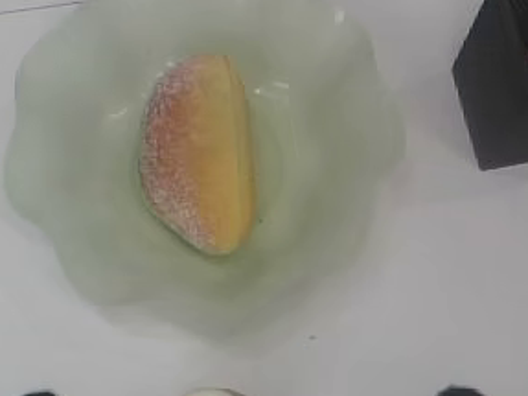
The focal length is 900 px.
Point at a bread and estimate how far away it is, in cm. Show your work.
Location: (195, 137)
Edge pixels: (189, 58), (201, 251)
Size in the image = √((201 - 189)² + (251 - 58)²) = 193 px
Physical size ≈ 11.0 cm
Distance = focal length · physical size / size in the image = 900 · 11.0 / 193 = 51.3 cm
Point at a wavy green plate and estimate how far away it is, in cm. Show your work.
Location: (326, 122)
Edge pixels: (57, 251), (356, 23)
Size in the image = √((356 - 57)² + (251 - 23)²) = 376 px
Physical size ≈ 21.3 cm
Distance = focal length · physical size / size in the image = 900 · 21.3 / 376 = 51.0 cm
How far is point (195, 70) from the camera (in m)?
0.51
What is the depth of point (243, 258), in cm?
52.2
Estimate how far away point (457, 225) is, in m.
0.54
